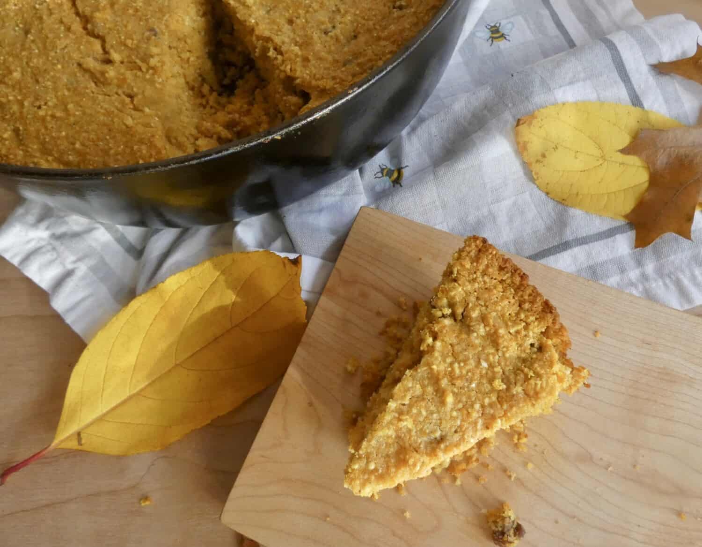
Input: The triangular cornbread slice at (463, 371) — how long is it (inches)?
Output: 4.3
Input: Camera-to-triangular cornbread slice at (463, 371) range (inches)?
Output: 13.6
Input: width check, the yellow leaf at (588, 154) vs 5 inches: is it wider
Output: No.
